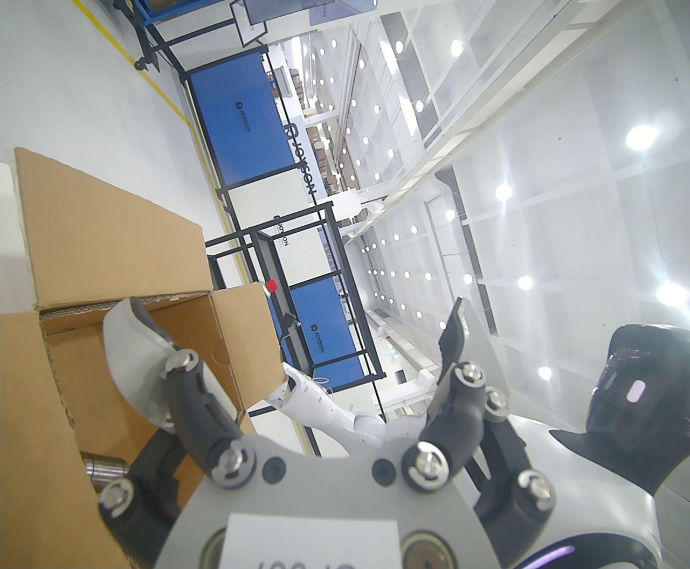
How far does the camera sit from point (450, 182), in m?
5.762 meters
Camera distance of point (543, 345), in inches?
178.4 inches
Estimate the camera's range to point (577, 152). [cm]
364.6 centimeters
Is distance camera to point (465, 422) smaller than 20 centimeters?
Yes
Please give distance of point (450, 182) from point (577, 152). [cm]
237.9 centimeters
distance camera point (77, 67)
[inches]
50.7 inches
